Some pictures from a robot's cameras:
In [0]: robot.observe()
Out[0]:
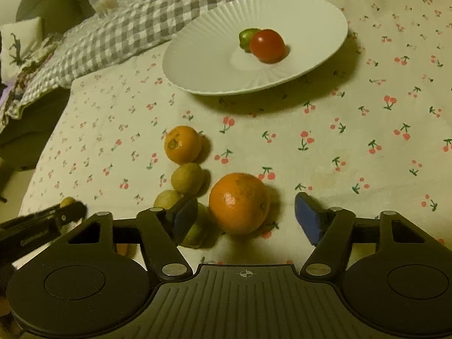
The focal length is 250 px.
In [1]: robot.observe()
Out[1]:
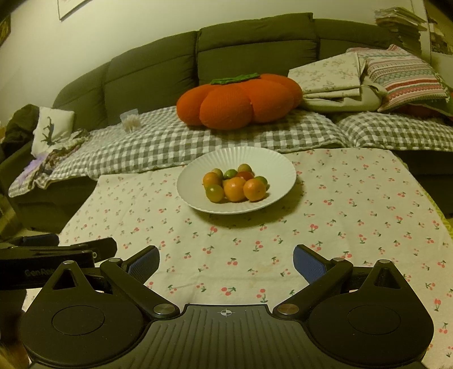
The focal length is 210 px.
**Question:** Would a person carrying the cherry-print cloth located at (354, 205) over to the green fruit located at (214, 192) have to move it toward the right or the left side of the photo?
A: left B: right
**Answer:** A

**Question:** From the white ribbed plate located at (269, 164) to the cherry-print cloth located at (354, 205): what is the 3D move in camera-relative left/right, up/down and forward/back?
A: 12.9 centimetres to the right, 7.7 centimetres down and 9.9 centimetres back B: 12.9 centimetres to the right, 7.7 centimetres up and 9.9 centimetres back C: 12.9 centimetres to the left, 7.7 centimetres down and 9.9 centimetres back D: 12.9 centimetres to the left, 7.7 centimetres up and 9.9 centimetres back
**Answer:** A

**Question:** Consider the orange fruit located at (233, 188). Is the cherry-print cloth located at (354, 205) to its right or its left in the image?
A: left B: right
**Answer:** B

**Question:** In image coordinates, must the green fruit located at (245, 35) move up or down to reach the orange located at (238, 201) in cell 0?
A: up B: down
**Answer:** B

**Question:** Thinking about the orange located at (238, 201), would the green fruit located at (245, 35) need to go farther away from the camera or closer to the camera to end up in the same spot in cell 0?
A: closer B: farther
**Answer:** A

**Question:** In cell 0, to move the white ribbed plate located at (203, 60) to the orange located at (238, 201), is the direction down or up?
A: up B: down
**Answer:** B

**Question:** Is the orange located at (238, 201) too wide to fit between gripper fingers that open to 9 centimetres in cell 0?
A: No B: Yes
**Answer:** A

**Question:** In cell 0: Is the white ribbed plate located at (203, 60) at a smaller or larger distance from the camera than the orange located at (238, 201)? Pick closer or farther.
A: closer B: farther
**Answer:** B

